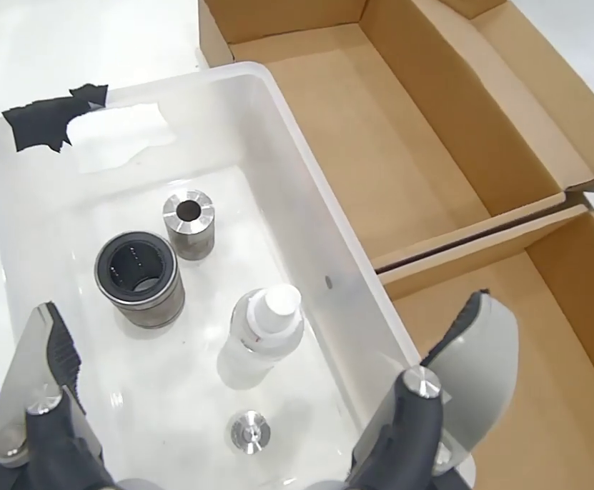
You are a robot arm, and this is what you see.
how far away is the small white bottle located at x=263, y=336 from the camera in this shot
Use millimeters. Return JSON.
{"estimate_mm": 152}
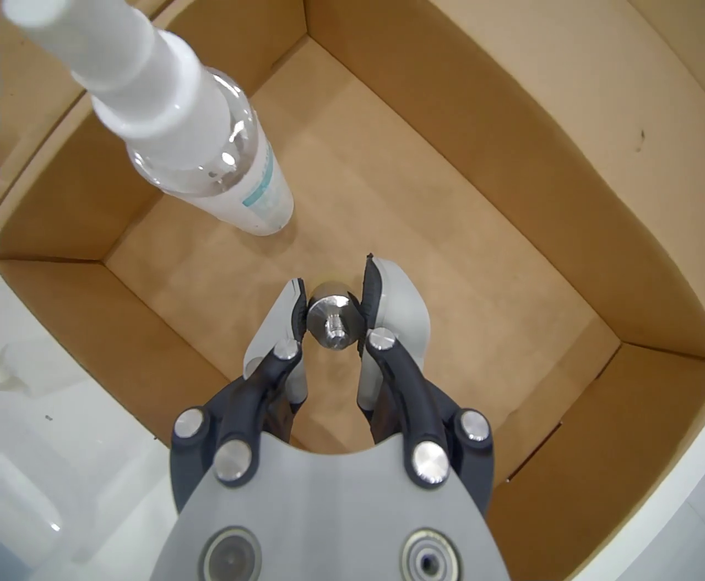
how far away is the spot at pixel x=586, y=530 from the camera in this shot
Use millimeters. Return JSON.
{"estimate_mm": 119}
